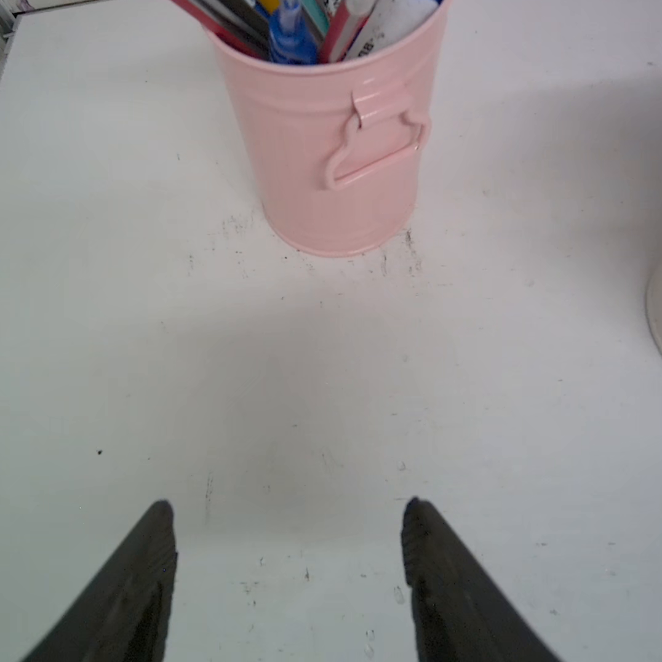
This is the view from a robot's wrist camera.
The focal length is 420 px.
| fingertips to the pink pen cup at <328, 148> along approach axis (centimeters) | 9.7 |
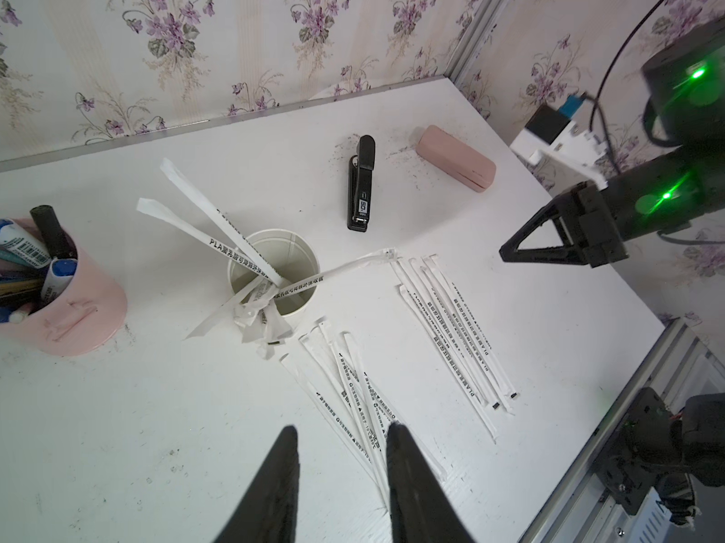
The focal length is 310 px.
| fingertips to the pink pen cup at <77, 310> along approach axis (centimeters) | 16.7 |
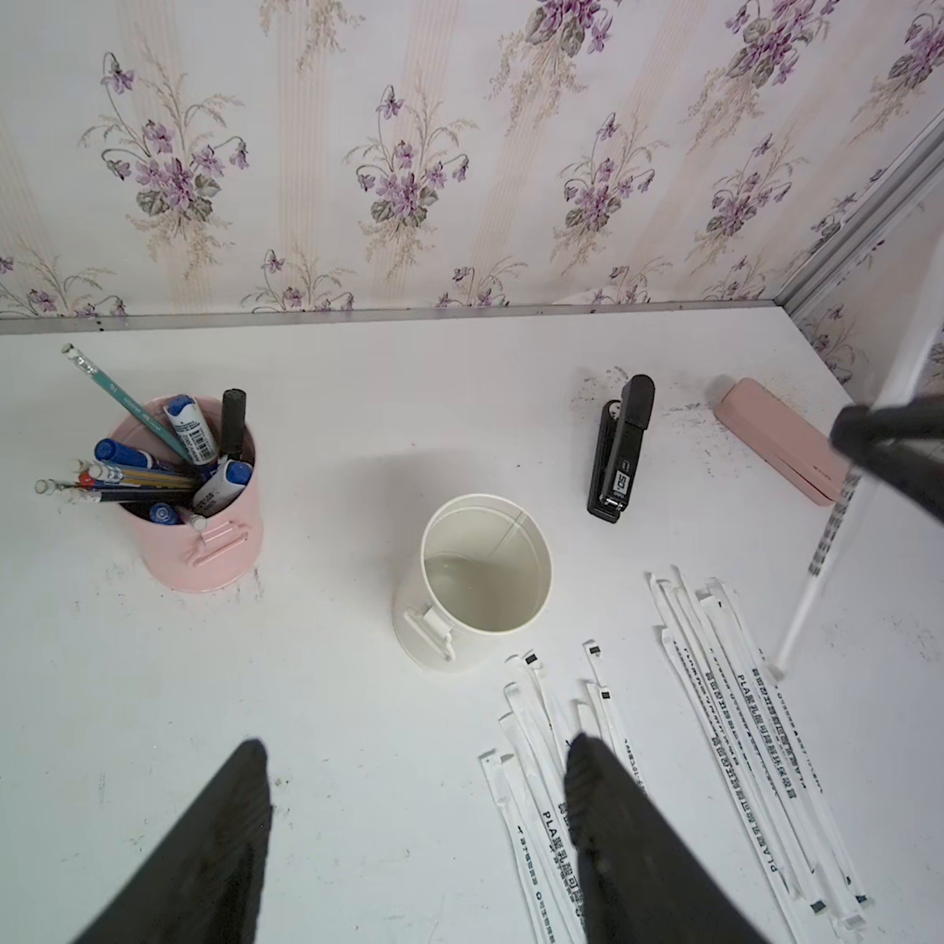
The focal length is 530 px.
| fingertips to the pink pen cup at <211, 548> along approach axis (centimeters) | 22.4 |
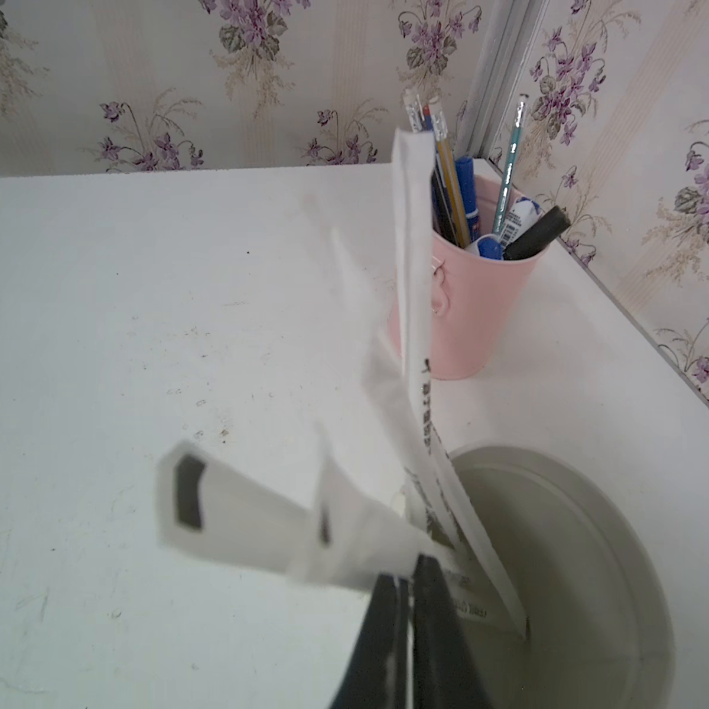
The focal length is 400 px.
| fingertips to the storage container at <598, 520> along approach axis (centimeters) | 5.3 |
